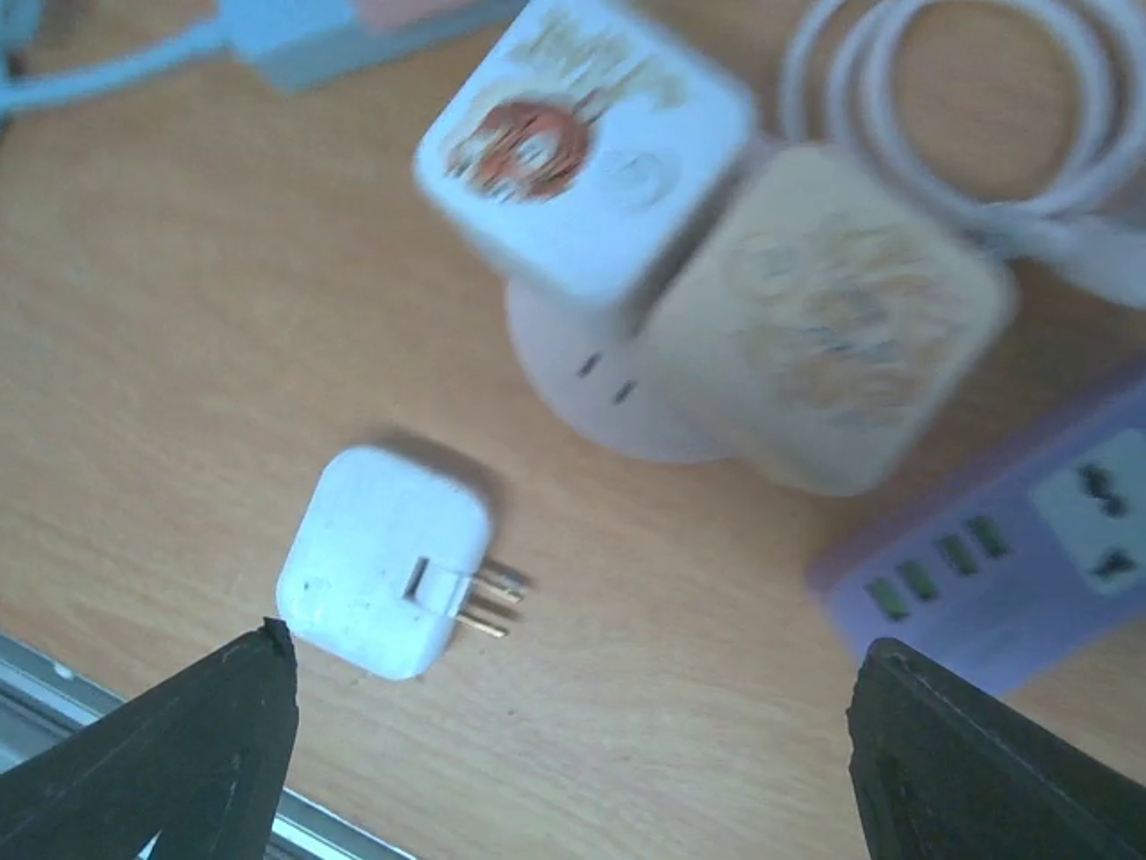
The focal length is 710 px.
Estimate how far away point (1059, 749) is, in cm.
6.3
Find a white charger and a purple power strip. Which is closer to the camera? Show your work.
White charger: pixel (384, 568), depth: about 21.8 cm
Purple power strip: pixel (1016, 563), depth: about 18.6 cm
Depths: 18.6 < 21.8
Closer to the camera: purple power strip
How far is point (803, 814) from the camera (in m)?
0.217
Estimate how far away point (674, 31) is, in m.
0.233
